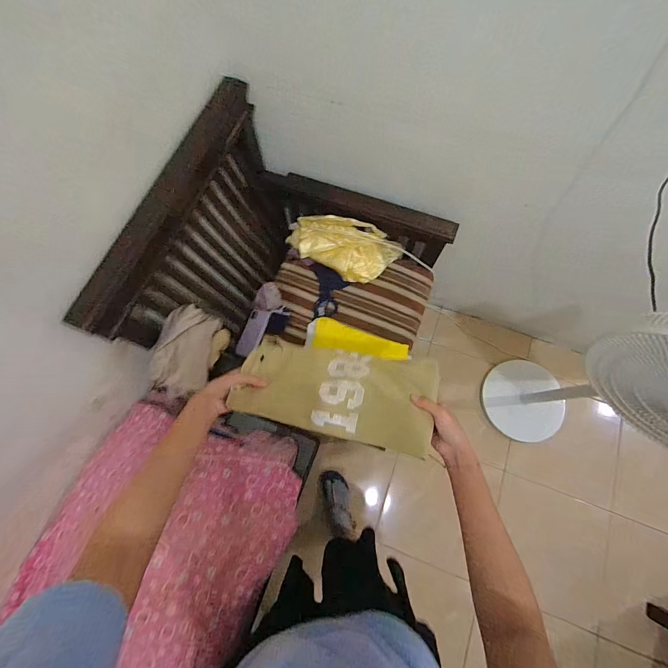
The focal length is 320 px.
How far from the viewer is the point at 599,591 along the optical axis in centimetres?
111.0

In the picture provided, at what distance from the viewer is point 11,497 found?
2.166 ft

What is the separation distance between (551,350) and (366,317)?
1.00m

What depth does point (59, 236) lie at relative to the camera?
1.810ft

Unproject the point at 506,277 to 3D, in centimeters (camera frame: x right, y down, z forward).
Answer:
(57.6, -18.9, 107.7)

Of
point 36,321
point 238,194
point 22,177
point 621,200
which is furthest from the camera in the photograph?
point 238,194

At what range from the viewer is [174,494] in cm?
41.2

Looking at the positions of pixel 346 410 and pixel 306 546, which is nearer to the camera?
pixel 346 410

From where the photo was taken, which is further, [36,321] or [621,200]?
[621,200]

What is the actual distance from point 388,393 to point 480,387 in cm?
97.7

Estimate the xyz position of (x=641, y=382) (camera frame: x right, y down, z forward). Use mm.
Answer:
(584, 92, 612)

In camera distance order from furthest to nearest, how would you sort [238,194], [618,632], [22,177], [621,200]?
1. [618,632]
2. [238,194]
3. [621,200]
4. [22,177]

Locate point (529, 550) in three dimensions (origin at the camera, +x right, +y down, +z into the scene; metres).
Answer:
(0.757, 0.838, 1.249)

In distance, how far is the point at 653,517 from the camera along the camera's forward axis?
1258 millimetres

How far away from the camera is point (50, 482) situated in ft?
2.39

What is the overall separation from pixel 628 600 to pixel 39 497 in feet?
5.74

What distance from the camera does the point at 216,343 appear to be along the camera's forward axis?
0.78 meters

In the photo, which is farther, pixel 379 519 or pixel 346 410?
pixel 379 519

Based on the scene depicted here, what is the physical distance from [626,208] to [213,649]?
3.995 feet

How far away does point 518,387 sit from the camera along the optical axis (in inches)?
49.08

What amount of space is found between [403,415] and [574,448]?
45.64 inches

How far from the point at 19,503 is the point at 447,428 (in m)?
0.88

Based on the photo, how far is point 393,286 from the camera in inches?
42.37
